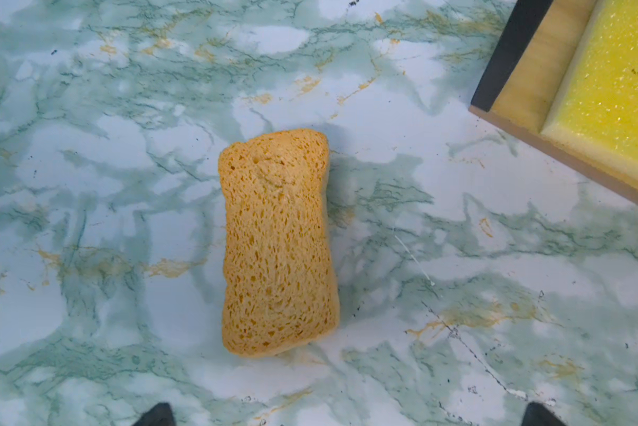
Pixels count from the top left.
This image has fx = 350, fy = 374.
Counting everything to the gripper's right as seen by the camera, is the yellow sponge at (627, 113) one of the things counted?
Yes
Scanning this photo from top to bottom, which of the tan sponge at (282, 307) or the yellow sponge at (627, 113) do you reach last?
The tan sponge
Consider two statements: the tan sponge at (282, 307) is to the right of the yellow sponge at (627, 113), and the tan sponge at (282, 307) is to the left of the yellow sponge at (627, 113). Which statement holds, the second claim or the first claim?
The second claim
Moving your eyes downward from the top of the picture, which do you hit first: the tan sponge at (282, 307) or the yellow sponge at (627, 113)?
The yellow sponge
